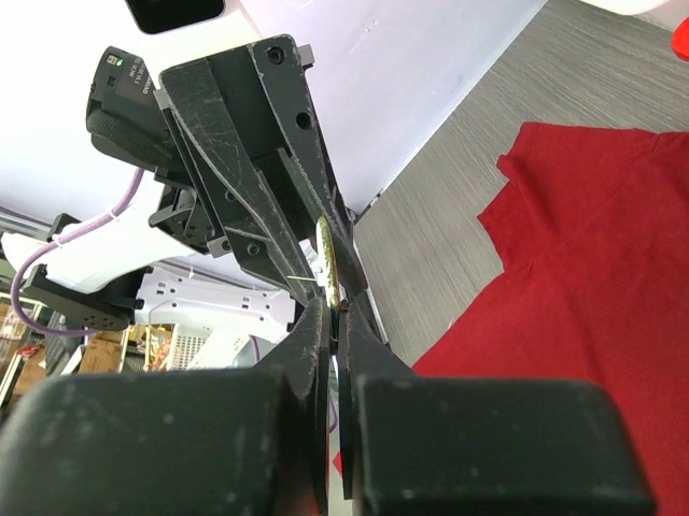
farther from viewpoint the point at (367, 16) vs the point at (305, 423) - the point at (367, 16)
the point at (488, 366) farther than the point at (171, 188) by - 12 cm
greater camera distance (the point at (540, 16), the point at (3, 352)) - the point at (3, 352)
